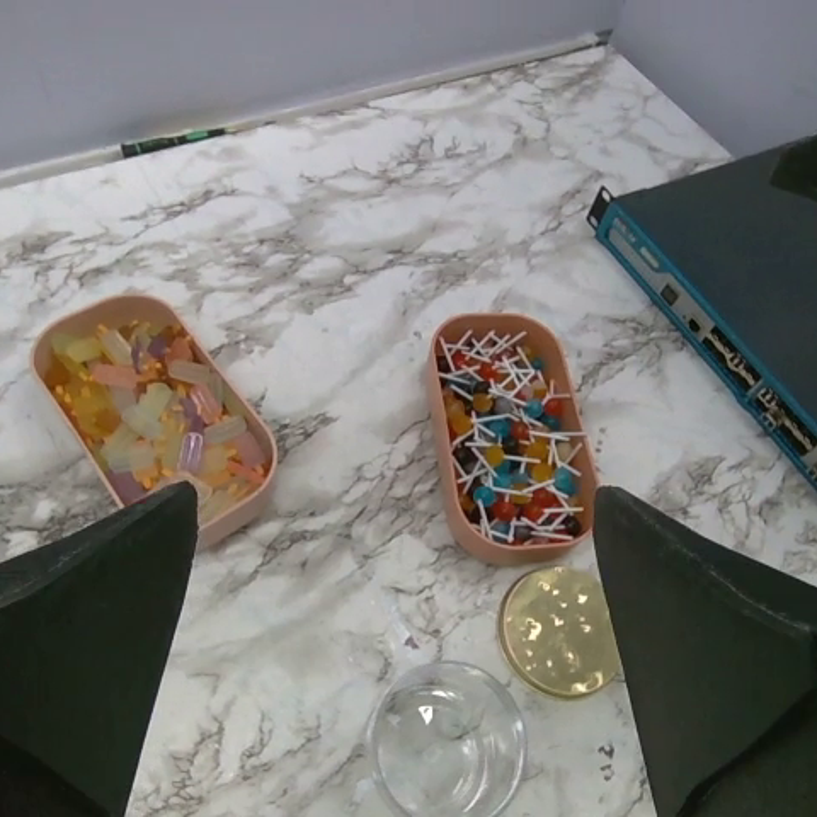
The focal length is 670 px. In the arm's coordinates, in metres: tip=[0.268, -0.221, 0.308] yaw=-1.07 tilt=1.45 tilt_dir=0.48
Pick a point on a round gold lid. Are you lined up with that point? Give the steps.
Round gold lid: at (559, 630)
Where the gripper would land, going straight down: (341, 716)
Error right in the picture ≈ 0.136 m
Error up in the picture ≈ 0.053 m
Picture right, in the arm's axes = (cos(yaw), sin(yaw)) = (cos(-1.07), sin(-1.07)) = (0.480, -0.877)
Picture up, in the arm's axes = (-sin(yaw), cos(yaw)) = (0.877, 0.480)
Move = error right × picture right + error up × picture up = 0.136 × (0.480, -0.877) + 0.053 × (0.877, 0.480) = (0.112, -0.094) m
Target = tip + move = (0.268, -0.221) + (0.112, -0.094) = (0.380, -0.315) m
Length of the move = √(0.112² + (-0.094)²) = 0.146 m
Lined up (within 0.02 m)? 0.146 ≥ 0.02, so no
